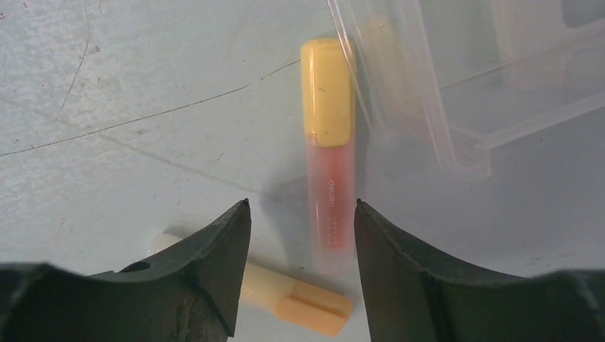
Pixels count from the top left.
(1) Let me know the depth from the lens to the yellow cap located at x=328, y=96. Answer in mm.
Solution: Around 132 mm.
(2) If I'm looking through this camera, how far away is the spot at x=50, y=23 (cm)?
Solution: Around 12.8 cm.
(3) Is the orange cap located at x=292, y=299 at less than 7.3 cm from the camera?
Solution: No.
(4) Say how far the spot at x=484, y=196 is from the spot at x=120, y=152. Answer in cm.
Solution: Around 19.3 cm.
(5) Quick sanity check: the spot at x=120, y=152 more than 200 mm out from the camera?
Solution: No.
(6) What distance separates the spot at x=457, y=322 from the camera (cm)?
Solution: Around 5.5 cm.
